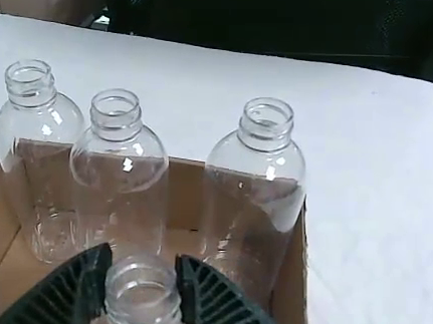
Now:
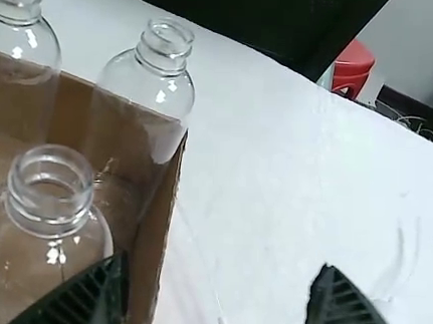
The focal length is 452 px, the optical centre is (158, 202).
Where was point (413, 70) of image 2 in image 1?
out of view
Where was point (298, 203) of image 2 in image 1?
out of view
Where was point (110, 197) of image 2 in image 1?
[237, 266]
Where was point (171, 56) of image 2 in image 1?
[274, 137]
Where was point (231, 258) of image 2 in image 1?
[383, 311]
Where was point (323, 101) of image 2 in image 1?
out of view
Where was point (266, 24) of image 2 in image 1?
[367, 32]
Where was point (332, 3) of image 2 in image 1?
out of view
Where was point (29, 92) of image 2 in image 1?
[144, 194]
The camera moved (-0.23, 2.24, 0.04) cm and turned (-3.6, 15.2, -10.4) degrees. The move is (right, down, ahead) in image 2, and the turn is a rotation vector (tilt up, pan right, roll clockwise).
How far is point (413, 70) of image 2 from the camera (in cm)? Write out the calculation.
In image 1: out of view, so can't triangulate
Depth by eye ≈ 173.8 cm
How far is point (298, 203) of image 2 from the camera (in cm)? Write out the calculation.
In image 1: out of view, so can't triangulate
Depth by eye ≈ 30.2 cm
